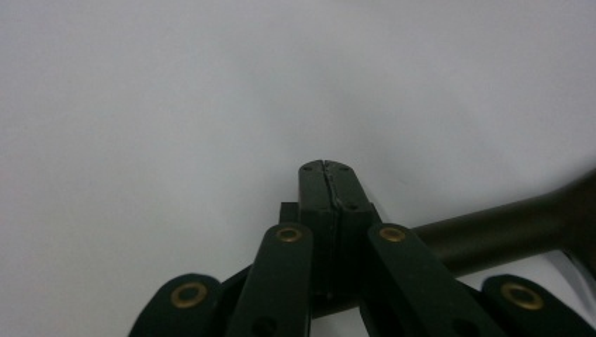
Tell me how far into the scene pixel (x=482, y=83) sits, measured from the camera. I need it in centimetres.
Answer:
12.8 centimetres.
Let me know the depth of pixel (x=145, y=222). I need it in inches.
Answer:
4.2 inches.
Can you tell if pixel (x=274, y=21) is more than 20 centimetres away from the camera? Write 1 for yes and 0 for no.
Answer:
0
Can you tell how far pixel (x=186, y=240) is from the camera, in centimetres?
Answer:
10.7 centimetres.
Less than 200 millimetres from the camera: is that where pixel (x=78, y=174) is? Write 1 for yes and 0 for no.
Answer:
1
